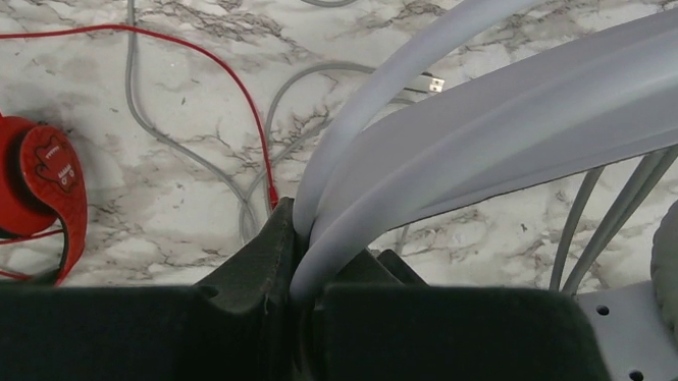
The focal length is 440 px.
A card covers exactly one half of the image, right or left. Which half must it be if the red-and-black headphones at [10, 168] is hidden? Left.
Would the red-and-black headphones sit on the left once the photo is rotated through 180 degrees? No.
